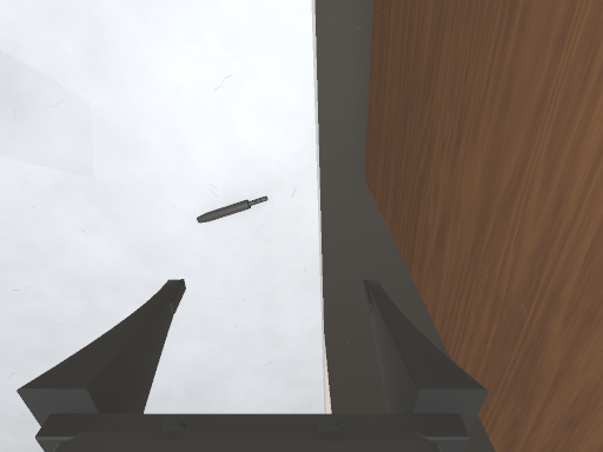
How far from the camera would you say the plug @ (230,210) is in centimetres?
23.0
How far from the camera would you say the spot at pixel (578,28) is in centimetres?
26.3
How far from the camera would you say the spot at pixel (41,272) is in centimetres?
26.3
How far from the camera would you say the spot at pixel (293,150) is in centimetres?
21.6
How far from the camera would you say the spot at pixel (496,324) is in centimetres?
40.2
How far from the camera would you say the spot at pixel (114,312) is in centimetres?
28.6
